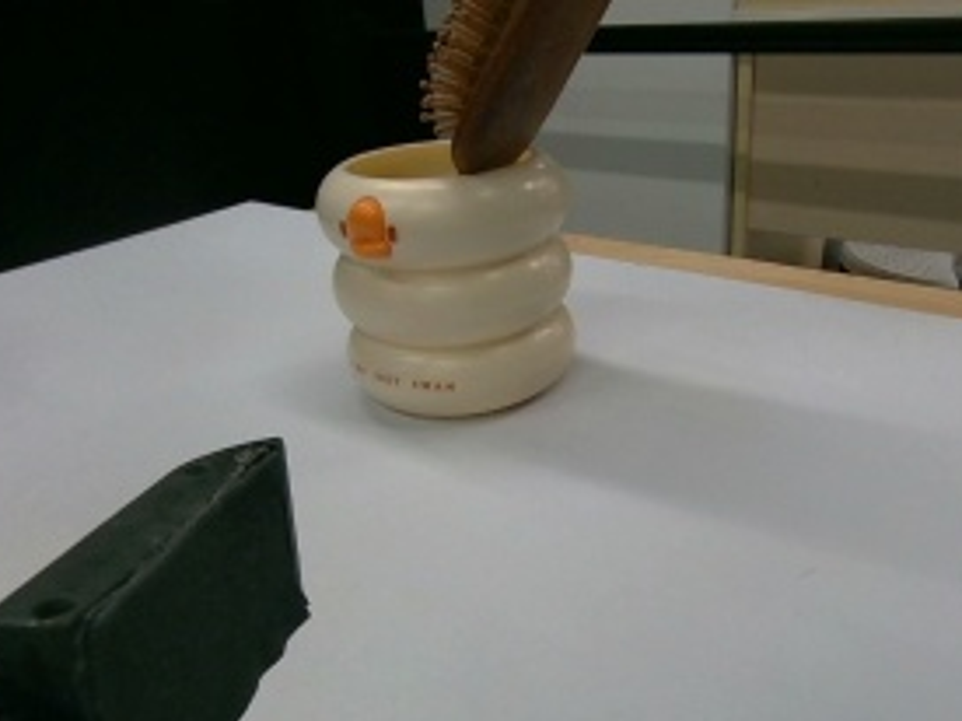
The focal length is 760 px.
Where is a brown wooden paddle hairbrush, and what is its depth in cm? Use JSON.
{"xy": [512, 43], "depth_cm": 24.7}
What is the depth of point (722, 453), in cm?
29.1
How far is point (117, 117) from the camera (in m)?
1.32
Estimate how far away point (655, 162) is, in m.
1.51
